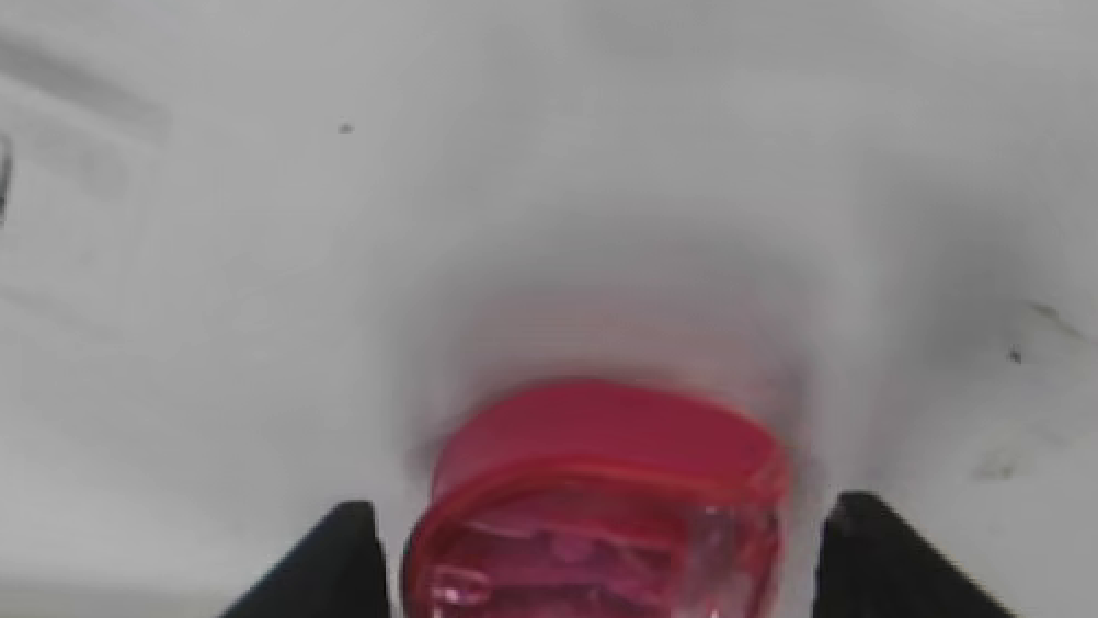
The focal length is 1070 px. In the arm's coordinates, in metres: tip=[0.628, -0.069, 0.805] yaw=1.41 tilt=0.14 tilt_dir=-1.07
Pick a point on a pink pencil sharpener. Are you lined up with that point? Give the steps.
Pink pencil sharpener: pixel (597, 562)
Going straight down, the gripper lands at: (594, 528)
Offset right in the picture ≈ 0.001 m
Offset up in the picture ≈ 0.000 m
Picture right, in the arm's axes = (cos(yaw), sin(yaw)) = (cos(1.41), sin(1.41)) = (0.160, 0.987)
Picture up, in the arm's axes = (-sin(yaw), cos(yaw)) = (-0.987, 0.160)
Move = offset right · picture right + offset up · picture up = 0.001 · (0.160, 0.987) + 0.000 · (-0.987, 0.160) = (0.000, 0.001) m
Target = tip + move = (0.628, -0.069) + (0.000, 0.001) = (0.628, -0.068) m
Distance to move = √(0.000² + 0.001²) = 0.001 m
Lined up (within 0.02 m)? 0.001 < 0.02, so yes
